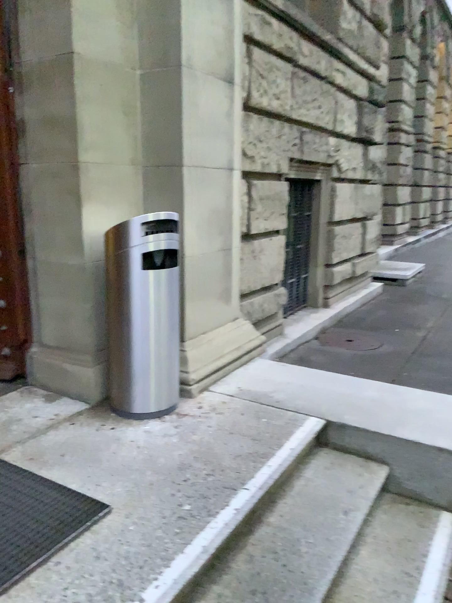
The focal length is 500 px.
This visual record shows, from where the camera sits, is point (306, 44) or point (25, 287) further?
point (306, 44)

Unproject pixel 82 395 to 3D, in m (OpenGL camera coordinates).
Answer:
(-0.77, -0.55, -2.72)

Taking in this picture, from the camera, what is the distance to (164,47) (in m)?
2.73

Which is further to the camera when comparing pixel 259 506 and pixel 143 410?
pixel 143 410

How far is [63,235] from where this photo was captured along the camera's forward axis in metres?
2.69

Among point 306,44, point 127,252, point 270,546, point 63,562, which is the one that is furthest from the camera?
point 306,44

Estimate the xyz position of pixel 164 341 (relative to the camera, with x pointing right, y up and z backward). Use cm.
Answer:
(-31, -24, -256)

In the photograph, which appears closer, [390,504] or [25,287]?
[390,504]

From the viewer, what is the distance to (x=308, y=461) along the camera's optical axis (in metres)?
2.46

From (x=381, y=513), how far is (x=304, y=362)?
7.54 feet

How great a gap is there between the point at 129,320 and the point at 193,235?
69 centimetres

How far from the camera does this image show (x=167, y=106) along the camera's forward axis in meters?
2.77

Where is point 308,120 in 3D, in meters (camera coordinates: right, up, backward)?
(0.82, 1.72, -4.94)

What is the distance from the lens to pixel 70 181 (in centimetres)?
260

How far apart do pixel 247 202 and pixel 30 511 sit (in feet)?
9.41

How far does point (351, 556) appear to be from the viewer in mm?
2064

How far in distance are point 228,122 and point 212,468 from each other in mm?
2052

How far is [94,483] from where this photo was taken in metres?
2.00

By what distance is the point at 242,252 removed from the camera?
4.10 meters

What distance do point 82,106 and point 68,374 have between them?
1417mm

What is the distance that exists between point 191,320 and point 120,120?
1.17m

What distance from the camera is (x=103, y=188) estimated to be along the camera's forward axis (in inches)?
105

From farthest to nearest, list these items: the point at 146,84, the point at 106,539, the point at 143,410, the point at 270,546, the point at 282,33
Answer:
the point at 282,33
the point at 146,84
the point at 143,410
the point at 270,546
the point at 106,539
